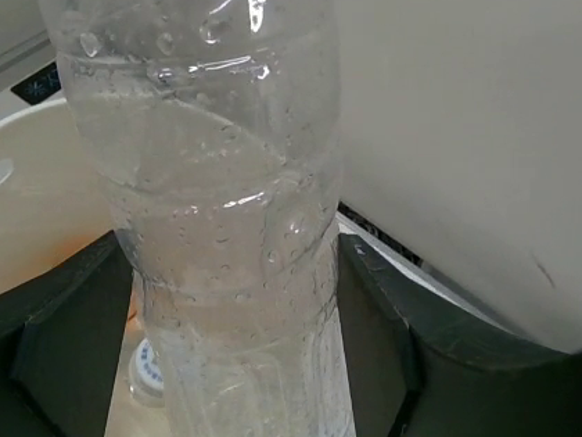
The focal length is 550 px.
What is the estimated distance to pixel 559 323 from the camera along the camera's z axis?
656mm

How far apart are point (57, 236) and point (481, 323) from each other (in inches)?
11.61

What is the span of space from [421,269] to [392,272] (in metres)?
0.61

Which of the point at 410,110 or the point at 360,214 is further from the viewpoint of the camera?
the point at 360,214

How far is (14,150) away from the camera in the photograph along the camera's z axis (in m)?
0.25

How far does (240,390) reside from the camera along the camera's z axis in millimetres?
156

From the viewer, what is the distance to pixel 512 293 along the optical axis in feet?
2.16

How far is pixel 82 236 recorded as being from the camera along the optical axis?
0.34 m

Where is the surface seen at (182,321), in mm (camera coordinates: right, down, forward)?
(-29, 27, 147)

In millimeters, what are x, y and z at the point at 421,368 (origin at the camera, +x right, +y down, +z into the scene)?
(17, 20, 75)

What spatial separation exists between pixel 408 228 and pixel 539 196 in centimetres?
15.8

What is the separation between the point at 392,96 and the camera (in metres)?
0.57

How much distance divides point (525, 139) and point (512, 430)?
53.0 centimetres

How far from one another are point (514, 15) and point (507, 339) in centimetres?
46.0

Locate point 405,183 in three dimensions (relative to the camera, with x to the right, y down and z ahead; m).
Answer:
(0.131, -0.040, 0.635)

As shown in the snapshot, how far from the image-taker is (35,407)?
0.08 meters

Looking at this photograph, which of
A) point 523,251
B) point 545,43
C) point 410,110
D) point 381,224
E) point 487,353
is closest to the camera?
point 487,353

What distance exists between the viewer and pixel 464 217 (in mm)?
627

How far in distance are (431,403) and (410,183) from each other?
576mm

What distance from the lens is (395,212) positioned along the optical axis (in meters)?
0.67

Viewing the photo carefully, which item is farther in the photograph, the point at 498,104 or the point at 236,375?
the point at 498,104

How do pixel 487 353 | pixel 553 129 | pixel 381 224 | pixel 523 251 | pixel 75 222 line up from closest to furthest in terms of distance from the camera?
pixel 487 353 → pixel 75 222 → pixel 553 129 → pixel 523 251 → pixel 381 224

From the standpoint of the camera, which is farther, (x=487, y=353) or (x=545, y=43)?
(x=545, y=43)
